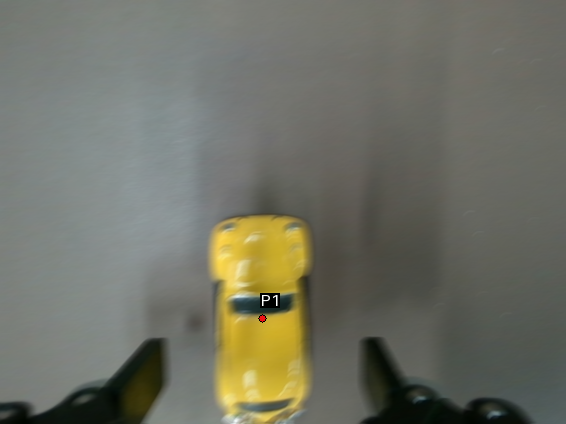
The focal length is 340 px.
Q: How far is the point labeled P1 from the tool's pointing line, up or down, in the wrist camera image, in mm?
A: up by 18
